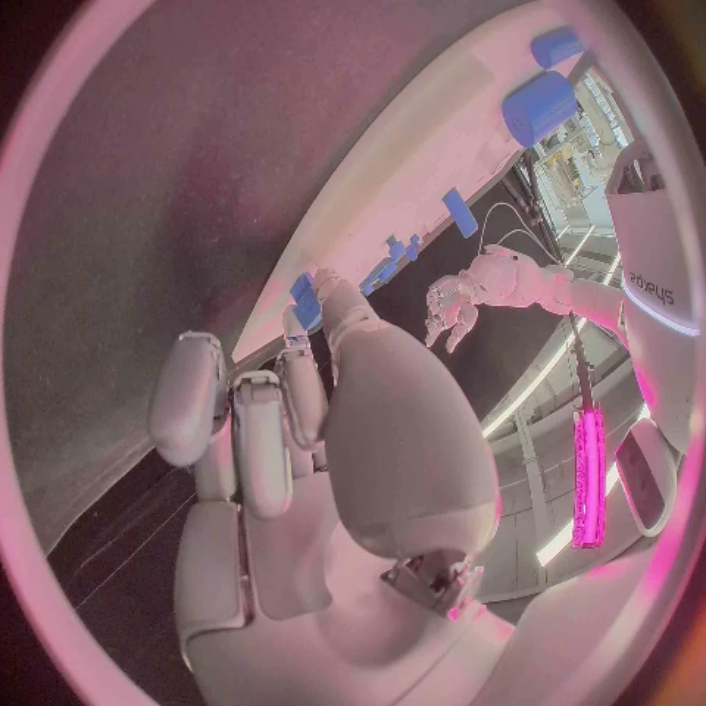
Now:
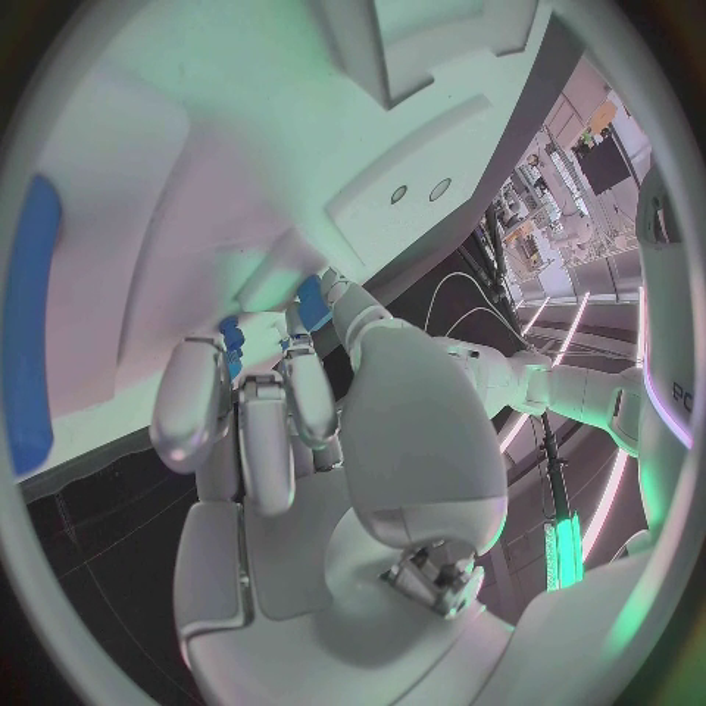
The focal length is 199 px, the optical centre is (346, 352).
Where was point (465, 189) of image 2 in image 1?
[506, 161]
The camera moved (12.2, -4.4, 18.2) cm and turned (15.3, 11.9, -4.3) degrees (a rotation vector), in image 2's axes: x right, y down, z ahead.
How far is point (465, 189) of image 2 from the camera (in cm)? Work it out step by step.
In image 1: (506, 161)
Lens distortion: too large to triangulate
Depth ~ 15.7 cm
